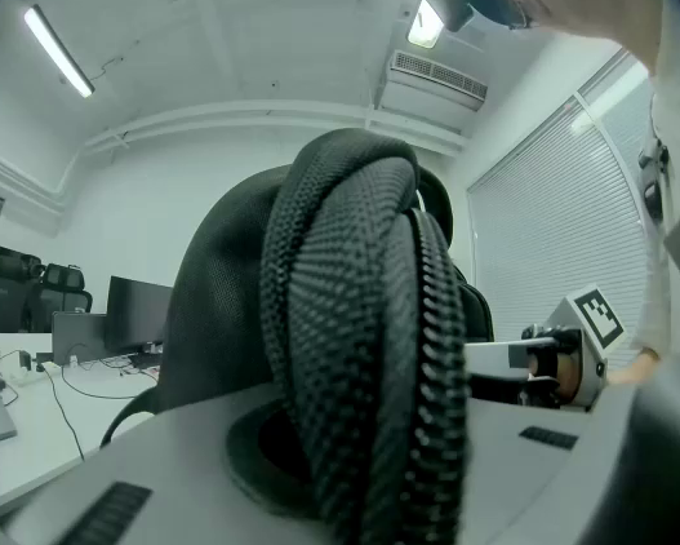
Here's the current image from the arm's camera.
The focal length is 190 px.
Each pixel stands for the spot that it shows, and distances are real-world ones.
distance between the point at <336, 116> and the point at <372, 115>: 0.32 m.
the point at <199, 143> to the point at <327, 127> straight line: 1.47 m.
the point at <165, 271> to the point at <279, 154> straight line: 1.55 m.
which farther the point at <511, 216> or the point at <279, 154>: The point at <279, 154>.
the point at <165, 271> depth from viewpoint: 1.40 m.
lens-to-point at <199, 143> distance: 1.67 m.
